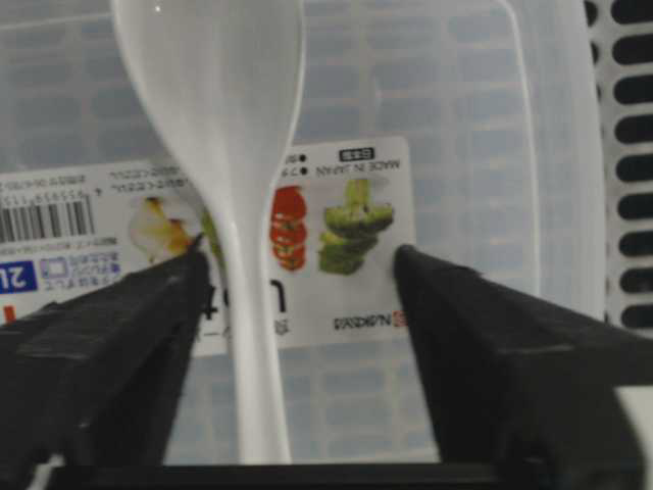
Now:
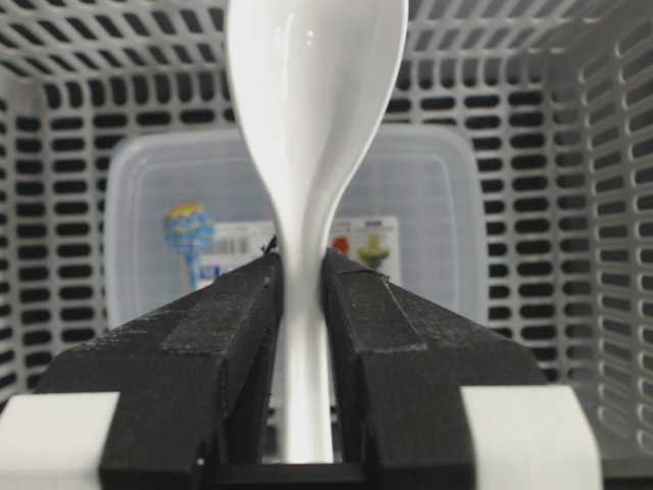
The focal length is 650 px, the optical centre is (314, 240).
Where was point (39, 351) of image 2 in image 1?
out of view
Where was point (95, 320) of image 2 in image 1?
out of view
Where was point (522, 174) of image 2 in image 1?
out of view
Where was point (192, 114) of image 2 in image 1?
out of view
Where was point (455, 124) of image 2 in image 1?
out of view
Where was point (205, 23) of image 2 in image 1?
out of view
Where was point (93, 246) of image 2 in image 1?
out of view
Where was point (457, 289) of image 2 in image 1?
[537, 246]
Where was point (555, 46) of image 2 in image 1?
out of view
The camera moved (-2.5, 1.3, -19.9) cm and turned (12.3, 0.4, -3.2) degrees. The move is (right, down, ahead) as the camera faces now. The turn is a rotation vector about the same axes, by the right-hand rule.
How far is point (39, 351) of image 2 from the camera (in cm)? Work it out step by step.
Match in image 1: out of view, so can't triangulate
Estimated depth ≈ 44.2 cm
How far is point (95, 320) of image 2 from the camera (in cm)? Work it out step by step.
Match in image 1: out of view, so can't triangulate
Estimated depth ≈ 44.3 cm
